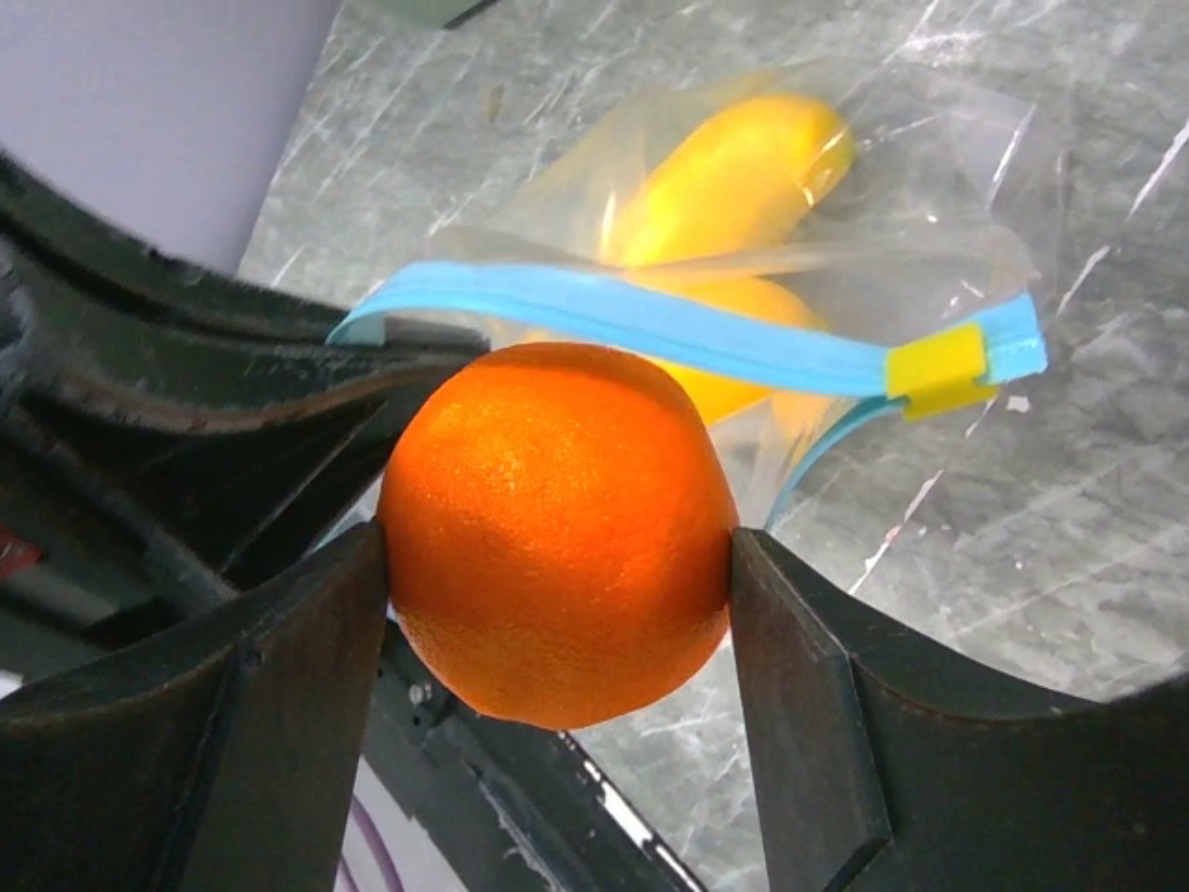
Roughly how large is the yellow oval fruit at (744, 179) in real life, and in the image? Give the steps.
Actual size ~ 9.5 cm
Endpoints: (662, 262), (822, 102)
Apparent size = sqrt((822 - 662)**2 + (262 - 102)**2) = 226 px
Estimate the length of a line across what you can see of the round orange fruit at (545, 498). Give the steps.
Actual size ~ 7.0 cm
Endpoints: (496, 351), (617, 714)
Apparent size = sqrt((617 - 496)**2 + (714 - 351)**2) = 383 px
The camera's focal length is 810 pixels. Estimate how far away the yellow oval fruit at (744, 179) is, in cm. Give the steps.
Distance = focal length * actual size / apparent size = 810 * 9.5 / 226 = 34.0 cm
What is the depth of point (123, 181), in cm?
54.6
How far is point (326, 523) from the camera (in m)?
0.187
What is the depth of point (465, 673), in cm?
14.2
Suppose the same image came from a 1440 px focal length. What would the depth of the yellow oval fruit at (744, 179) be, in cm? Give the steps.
Distance = focal length * actual size / apparent size = 1440 * 9.5 / 226 = 60.5 cm
